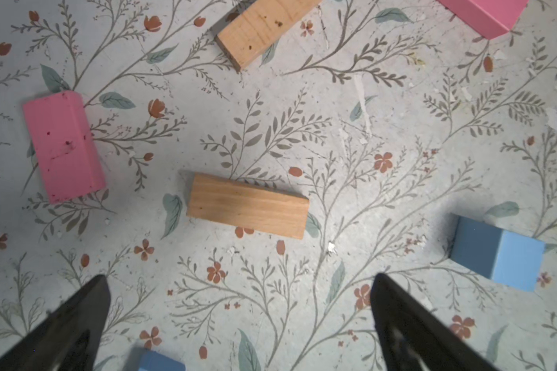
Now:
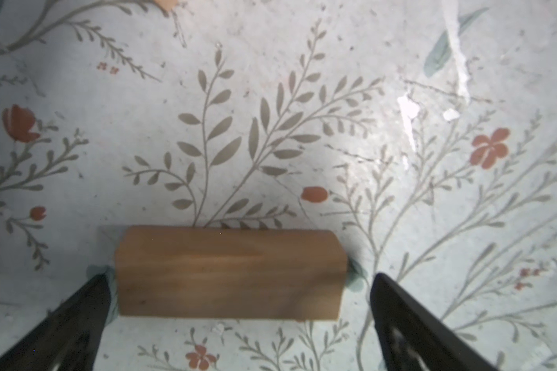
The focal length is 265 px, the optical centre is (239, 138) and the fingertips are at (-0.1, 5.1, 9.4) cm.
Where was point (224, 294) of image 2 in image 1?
[245, 210]
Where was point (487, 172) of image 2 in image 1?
[383, 174]
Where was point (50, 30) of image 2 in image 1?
[184, 70]
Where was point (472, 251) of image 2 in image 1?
[379, 222]
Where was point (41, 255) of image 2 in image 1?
[141, 182]
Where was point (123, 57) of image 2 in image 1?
[214, 87]
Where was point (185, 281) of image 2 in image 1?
[226, 198]
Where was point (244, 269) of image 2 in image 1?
[257, 196]
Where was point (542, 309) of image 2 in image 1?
[422, 270]
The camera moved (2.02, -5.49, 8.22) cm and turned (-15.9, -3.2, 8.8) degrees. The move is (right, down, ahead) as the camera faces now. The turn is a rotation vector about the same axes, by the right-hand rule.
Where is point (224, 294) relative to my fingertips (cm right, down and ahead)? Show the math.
Same point in image 1: (245, 210)
Lens distortion: small
Corrected for the turn = (245, 210) rotated by (15.9, 3.2, -8.8) degrees = (264, 132)
Disparity in y = 132 - 294 = -162 px
Pixels from centre = 132 - 138 = -6 px
Depth = (focal length · move down - pixels from centre · move ahead) / disparity = (265 · (-5.49) - (-6) · 8.22) / (-162) = (-1454.85 - (-49.32)) / (-162) = -1405.53 / (-162) = 8.7 cm
Right of the camera ≈ -0.5 cm
Down from the camera ≈ 4.8 cm
From the fingertips = (right, down, depth) - fingertips = (-0.5, 4.8, 8.7) - (-0.1, 5.1, 9.4) = (-0.4, -0.3, -0.7) cm
Would the fingertips close on that exact spot? yes
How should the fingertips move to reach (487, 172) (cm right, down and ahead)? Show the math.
Same point in image 1: (383, 174)
Lens distortion: small
Corrected for the turn = (383, 174) rotated by (15.9, 3.2, -8.8) degrees = (403, 75)
Disparity in y = 75 - 172 = -97 px
Pixels from centre = 75 - 138 = -63 px
Depth = (focal length · move down - pixels from centre · move ahead) / disparity = (265 · (-5.49) - (-63) · 8.22) / (-97) = (-1454.85 - (-517.86)) / (-97) = -936.99 / (-97) = 9.7 cm
Right of the camera ≈ 9.2 cm
Down from the camera ≈ 1.1 cm
From the fingertips = (right, down, depth) - fingertips = (9.2, 1.1, 9.7) - (-0.1, 5.1, 9.4) = (9.3, -4.0, 0.3) cm
Would the fingertips close on that exact spot? no
